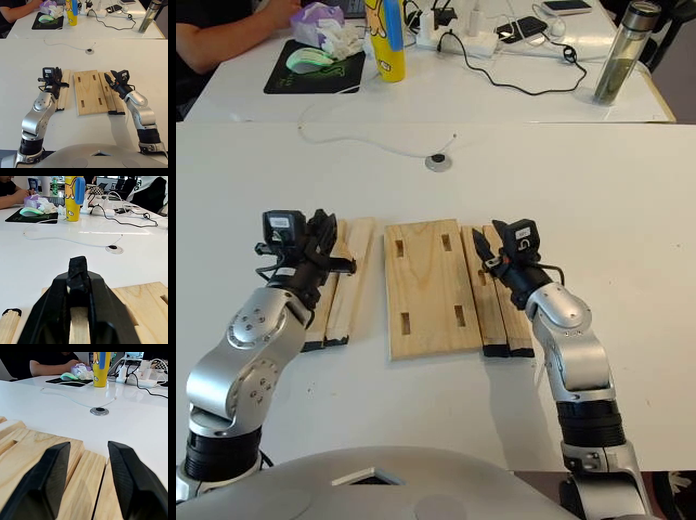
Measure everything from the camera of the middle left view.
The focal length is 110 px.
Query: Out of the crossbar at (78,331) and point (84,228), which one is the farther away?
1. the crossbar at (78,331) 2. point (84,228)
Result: 2. point (84,228)
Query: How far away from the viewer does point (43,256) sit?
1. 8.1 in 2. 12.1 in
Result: 2. 12.1 in
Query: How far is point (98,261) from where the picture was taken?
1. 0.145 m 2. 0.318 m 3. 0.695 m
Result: 2. 0.318 m
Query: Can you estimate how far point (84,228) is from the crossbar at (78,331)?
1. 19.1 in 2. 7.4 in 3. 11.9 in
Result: 1. 19.1 in
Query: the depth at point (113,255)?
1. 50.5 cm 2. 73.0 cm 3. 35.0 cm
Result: 3. 35.0 cm
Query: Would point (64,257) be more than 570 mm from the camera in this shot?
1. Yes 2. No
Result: 2. No
